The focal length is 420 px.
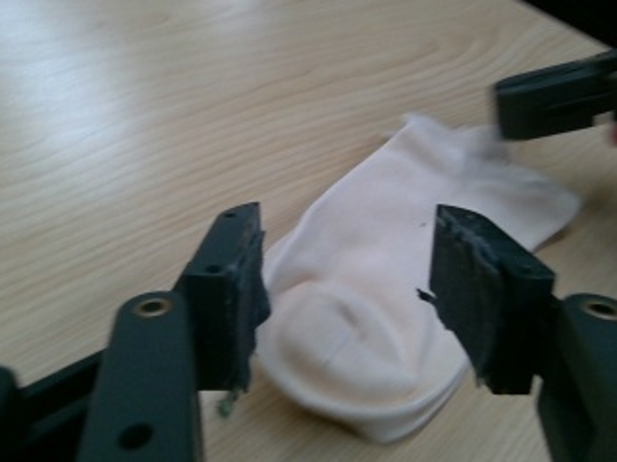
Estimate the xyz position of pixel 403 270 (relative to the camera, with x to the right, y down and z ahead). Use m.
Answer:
(0.039, 0.016, 0.171)

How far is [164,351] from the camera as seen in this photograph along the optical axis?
2.37 inches

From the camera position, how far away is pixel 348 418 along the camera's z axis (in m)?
0.129

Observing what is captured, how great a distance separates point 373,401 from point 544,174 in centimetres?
18.6

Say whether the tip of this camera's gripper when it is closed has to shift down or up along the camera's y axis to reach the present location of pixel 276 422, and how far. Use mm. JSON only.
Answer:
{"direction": "down", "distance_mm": 51}

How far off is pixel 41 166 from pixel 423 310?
6.54 inches

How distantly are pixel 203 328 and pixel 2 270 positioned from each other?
0.357 feet

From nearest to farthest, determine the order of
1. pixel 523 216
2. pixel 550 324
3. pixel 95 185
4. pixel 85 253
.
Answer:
pixel 550 324 < pixel 85 253 < pixel 95 185 < pixel 523 216

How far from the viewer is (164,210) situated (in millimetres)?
172

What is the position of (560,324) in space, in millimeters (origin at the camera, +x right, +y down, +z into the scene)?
(41, 15, 68)

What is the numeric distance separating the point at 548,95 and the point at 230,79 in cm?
16.4

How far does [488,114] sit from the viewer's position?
0.918 ft

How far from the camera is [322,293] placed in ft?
0.498

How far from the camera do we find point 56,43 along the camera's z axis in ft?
0.761

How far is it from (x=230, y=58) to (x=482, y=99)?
6.85 inches

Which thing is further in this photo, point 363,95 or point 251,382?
point 363,95

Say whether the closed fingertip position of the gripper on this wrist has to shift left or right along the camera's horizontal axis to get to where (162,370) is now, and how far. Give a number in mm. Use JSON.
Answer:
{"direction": "left", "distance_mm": 29}

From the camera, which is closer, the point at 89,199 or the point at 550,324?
the point at 550,324

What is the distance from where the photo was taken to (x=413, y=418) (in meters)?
0.135

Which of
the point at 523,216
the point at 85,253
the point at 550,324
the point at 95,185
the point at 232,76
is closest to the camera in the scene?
the point at 550,324

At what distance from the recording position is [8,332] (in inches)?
5.06

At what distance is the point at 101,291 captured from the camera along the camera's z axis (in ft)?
0.471

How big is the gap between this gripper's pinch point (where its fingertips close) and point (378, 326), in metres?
0.043

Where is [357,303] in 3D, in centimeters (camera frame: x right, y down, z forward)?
(1.8, 2.6, 15.1)

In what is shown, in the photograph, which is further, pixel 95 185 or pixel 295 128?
pixel 295 128

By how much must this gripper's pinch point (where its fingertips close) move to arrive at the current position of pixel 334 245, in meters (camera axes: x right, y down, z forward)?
(0.002, -0.002, 0.059)

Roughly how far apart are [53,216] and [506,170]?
222 millimetres
